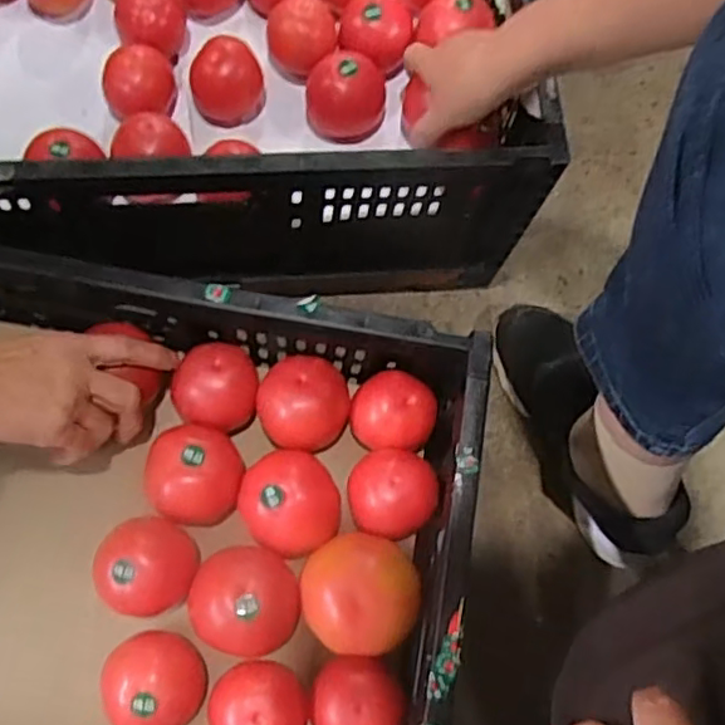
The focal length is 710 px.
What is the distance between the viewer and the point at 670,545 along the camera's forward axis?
0.618m

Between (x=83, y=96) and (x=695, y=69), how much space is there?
1.793ft

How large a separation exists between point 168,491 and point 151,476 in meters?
0.016

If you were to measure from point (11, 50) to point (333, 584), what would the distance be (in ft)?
1.877

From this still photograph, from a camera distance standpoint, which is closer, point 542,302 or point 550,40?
point 550,40

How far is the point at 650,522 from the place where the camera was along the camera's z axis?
63.0cm

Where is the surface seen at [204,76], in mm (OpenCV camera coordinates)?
(-140, -252, 634)

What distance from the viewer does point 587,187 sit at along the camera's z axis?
824 mm

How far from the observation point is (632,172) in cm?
83.1

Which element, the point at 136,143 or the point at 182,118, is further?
the point at 182,118

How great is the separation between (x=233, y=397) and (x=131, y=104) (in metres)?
0.291

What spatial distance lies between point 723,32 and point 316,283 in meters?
0.459

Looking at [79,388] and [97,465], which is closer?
[79,388]

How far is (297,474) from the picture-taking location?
501 mm

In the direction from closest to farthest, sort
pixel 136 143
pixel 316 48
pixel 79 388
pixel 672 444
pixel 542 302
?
pixel 79 388
pixel 672 444
pixel 136 143
pixel 316 48
pixel 542 302

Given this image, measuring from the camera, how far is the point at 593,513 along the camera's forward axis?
2.105ft

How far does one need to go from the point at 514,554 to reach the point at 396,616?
24.3cm

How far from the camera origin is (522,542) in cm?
67.8

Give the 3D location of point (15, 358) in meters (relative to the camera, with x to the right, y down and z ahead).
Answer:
(-0.223, -0.002, 0.444)

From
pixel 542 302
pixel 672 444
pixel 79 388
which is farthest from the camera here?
pixel 542 302

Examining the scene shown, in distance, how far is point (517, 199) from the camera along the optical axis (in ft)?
1.985

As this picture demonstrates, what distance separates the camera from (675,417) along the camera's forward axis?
47.5cm

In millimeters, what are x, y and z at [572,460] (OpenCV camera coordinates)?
(179, 85, 616)
